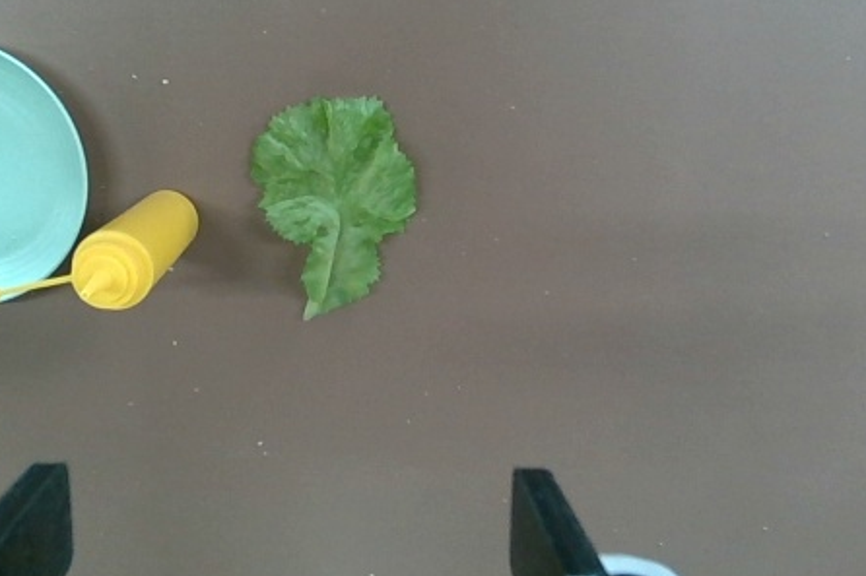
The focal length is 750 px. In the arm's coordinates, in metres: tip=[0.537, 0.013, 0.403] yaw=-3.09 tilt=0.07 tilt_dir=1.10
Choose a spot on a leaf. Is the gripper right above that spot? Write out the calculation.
Leaf: pixel (333, 171)
Spot straight below the gripper: (347, 199)
Gap right in the image ≈ -0.011 m
Gap up in the image ≈ 0.021 m
Image right, in the arm's axes = (cos(yaw), sin(yaw)) = (cos(-3.09), sin(-3.09)) = (-0.999, -0.052)
Image up, in the arm's axes = (-sin(yaw), cos(yaw)) = (0.052, -0.999)
Move = gap right × image right + gap up × image up = -0.011 × (-0.999, -0.052) + 0.021 × (0.052, -0.999) = (0.012, -0.020) m
New position = tip + move = (0.537, 0.013) + (0.012, -0.020) = (0.549, -0.007) m
Distance to move = √(0.012² + (-0.020)²) = 0.023 m
Lined up (within 0.02 m)? 0.023 ≥ 0.02, so no
